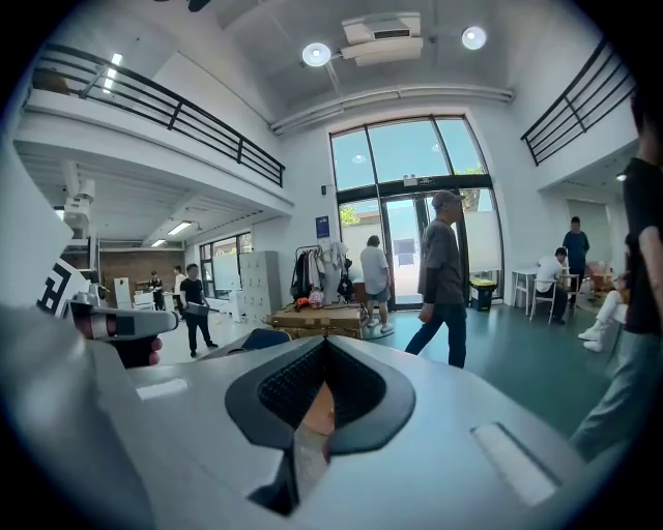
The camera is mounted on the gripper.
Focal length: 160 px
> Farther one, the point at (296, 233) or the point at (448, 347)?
The point at (296, 233)
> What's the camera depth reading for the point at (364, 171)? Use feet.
10.4 feet
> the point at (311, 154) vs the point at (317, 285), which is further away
The point at (311, 154)
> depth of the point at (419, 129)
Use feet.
8.7 feet
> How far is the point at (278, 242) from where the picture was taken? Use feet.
12.0 feet
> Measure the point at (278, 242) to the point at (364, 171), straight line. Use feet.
8.4 feet
